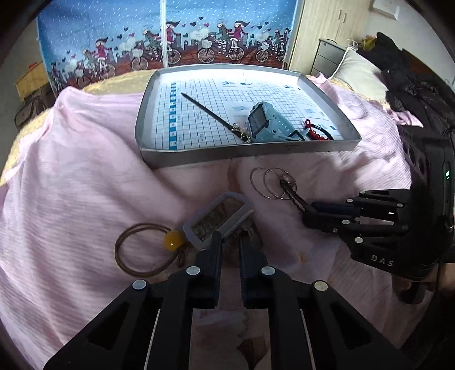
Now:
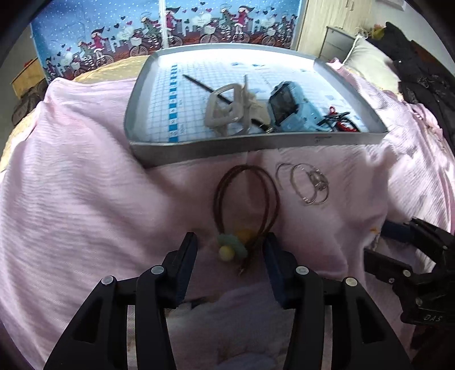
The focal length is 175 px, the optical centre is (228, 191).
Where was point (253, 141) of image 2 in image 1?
[234, 151]
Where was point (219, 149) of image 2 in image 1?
[208, 157]
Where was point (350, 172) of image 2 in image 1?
[318, 174]
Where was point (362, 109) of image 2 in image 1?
[338, 120]
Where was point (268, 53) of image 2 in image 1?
[255, 72]
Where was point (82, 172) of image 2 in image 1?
[99, 170]
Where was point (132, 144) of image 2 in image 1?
[141, 150]
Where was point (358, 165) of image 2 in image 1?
[324, 169]
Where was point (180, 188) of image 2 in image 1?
[179, 187]
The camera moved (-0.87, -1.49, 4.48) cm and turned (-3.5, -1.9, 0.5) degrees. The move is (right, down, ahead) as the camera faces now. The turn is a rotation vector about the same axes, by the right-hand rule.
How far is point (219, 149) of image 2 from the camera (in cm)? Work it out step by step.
Same point in image 1: (208, 157)
Lens distortion: small
Corrected for the turn = (208, 157) rotated by (3.5, 1.9, -0.5) degrees = (213, 146)
Disparity in x = 213 - 219 = -6 px, too small to triangulate
Estimated depth ≈ 14.3 cm
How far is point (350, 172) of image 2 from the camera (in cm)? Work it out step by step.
Same point in image 1: (318, 174)
Lens distortion: too large to triangulate
Estimated depth ≈ 15.5 cm
